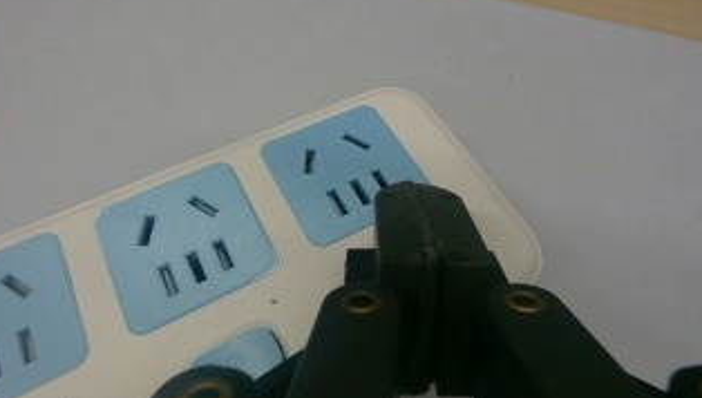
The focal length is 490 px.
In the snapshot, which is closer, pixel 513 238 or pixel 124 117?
pixel 513 238

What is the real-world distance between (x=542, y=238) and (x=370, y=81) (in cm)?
8.5

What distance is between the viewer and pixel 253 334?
0.100 m

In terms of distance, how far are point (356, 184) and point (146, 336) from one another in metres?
0.057

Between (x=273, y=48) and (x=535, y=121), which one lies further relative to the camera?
(x=273, y=48)

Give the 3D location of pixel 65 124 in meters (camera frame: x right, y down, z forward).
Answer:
(-0.099, -0.026, 0.172)

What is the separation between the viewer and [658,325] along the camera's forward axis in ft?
0.433

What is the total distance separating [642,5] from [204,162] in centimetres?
21.2

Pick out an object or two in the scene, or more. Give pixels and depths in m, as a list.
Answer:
- power strip (188, 256): 0.111 m

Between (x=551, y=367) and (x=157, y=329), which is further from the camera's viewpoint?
(x=157, y=329)

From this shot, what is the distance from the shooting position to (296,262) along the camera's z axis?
0.110 meters

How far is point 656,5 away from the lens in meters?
0.219

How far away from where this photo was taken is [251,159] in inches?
4.93

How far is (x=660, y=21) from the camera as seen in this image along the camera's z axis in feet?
0.696

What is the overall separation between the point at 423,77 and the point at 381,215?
0.365 feet

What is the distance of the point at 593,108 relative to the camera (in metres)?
0.177

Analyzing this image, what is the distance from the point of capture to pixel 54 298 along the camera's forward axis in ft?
0.346

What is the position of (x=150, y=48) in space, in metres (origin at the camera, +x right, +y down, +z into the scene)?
(-0.079, -0.059, 0.194)
